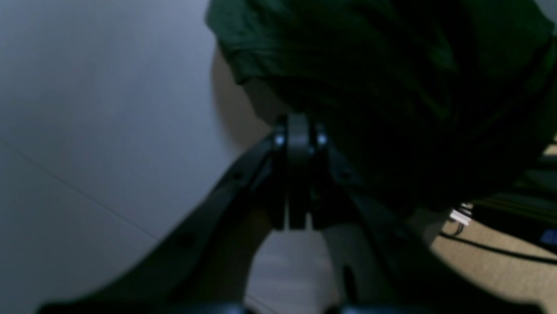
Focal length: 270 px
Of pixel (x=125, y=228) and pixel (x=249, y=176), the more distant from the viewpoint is pixel (x=125, y=228).
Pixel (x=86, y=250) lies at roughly 25cm from the camera.
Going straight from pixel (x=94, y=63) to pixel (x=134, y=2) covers 6cm.
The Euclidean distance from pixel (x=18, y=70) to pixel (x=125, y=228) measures 17cm.
